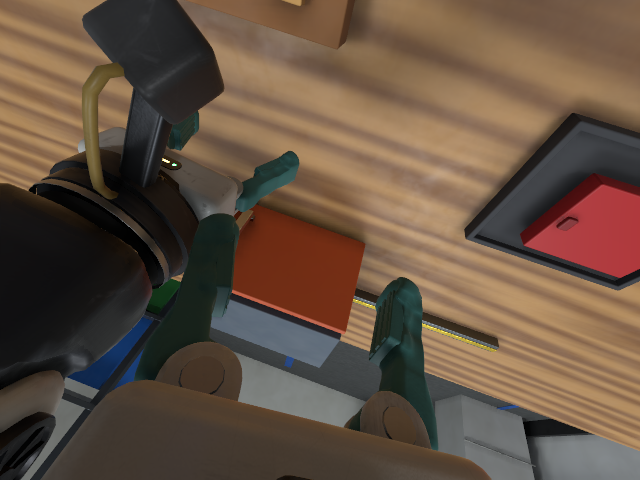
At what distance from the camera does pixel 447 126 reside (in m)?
0.281

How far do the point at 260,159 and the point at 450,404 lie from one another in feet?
13.006

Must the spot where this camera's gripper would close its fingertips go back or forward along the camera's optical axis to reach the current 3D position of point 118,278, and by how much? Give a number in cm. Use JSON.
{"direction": "back", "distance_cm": 3.5}

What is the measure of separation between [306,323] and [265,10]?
339 mm

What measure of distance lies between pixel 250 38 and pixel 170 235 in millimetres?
270

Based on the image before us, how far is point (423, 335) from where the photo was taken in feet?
2.044

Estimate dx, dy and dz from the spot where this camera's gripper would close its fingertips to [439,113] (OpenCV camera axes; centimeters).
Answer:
(13.3, -14.9, 15.2)

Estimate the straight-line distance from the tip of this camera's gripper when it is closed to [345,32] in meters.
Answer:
0.235

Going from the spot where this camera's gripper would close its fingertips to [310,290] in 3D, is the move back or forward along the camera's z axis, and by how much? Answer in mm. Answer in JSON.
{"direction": "forward", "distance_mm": 237}

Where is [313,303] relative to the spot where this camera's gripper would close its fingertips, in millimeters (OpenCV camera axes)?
(-6, 76, 225)

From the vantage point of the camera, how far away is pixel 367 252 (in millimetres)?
465

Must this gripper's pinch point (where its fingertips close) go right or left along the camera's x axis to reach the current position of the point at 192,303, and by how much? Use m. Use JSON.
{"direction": "left", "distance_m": 0.034}

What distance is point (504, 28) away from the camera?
0.708 feet

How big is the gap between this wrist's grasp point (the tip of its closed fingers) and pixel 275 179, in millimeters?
85

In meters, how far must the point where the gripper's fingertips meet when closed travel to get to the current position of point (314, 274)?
0.258

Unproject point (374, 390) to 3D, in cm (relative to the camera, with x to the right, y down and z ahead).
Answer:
(85.5, 236.0, 396.5)

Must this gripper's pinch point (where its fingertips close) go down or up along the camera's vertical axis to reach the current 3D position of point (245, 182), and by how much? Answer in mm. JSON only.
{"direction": "up", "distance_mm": 49}

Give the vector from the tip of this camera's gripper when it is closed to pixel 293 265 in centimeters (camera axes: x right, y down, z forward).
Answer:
(-3.7, 2.7, 25.7)

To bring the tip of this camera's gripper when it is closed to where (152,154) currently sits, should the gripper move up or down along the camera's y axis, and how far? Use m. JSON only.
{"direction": "up", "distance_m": 0.043}

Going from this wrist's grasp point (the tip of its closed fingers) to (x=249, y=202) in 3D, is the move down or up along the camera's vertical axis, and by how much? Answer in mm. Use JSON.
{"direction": "up", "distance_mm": 36}
